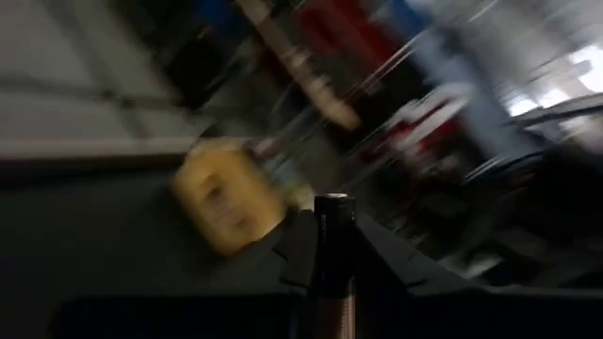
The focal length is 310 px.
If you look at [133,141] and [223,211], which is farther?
[133,141]

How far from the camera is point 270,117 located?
3.12 metres

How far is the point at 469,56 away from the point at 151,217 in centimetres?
368.8

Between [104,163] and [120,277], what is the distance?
0.14 meters

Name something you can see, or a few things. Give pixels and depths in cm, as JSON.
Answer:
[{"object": "dark battery", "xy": [334, 247], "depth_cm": 9.7}]

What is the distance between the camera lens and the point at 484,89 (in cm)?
323.8

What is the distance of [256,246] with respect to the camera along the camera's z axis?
485mm

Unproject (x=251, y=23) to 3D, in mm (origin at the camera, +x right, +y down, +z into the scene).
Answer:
(-517, -1473, 2998)

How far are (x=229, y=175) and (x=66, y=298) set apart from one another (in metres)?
0.28

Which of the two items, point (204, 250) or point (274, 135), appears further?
point (274, 135)

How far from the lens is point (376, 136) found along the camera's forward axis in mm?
3348

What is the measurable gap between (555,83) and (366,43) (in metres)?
1.94

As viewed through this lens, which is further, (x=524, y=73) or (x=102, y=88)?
(x=524, y=73)

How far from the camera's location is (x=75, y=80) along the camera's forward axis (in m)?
1.60

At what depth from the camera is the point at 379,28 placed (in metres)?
3.26

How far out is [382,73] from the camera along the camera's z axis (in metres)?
3.30

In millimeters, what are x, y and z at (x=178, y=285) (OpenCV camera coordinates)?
(-138, 126, 336)

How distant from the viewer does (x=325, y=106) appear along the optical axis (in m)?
2.42
